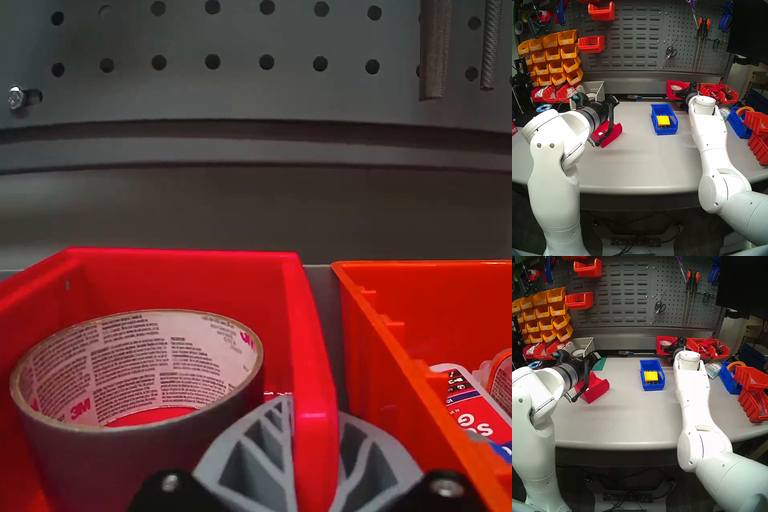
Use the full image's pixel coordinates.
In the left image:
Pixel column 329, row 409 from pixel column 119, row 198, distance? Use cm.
Around 28.0 centimetres.
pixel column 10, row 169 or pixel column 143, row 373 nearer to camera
The closer one is pixel column 143, row 373.
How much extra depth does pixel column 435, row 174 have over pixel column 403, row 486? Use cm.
Roughly 24.6 centimetres.
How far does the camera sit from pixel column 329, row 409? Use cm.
7.3 centimetres.
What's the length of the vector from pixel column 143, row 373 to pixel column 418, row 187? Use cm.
Straight line: 25.3 centimetres.
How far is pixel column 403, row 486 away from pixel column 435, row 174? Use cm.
Best guess: 29.5 centimetres.
